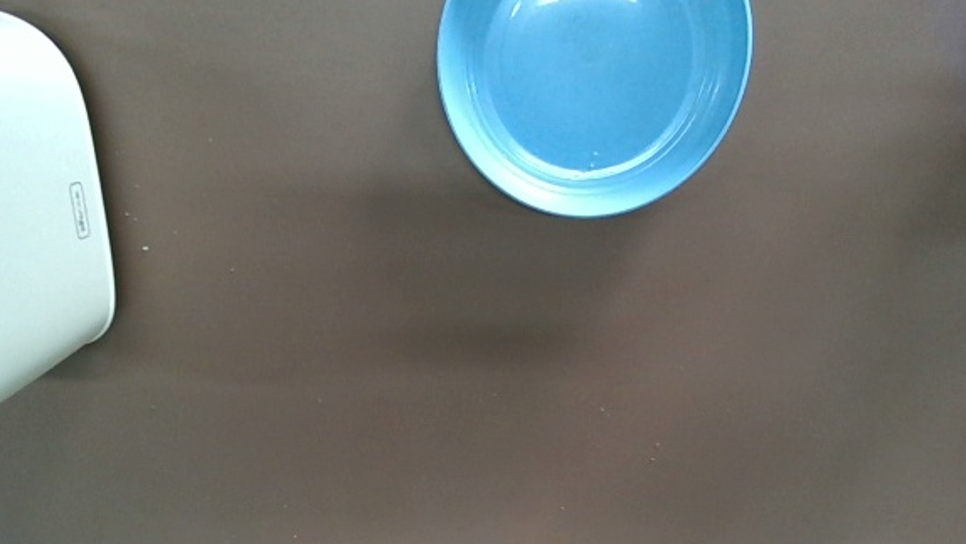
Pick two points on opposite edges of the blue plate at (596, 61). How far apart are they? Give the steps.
True span: about 19.5 cm
Opposite edges: (440, 80), (746, 80)
Span in the image = 746 - 440 = 306 px
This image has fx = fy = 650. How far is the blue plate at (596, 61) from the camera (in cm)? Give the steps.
Distance from the camera = focal length * true span / span in the image = 650 * 19.5 / 306 = 41.4 cm
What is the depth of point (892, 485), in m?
0.579
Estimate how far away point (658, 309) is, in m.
0.509
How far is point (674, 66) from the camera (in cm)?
42.6
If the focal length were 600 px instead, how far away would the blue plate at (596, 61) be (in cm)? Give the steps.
Distance from the camera = focal length * true span / span in the image = 600 * 19.5 / 306 = 38.2 cm
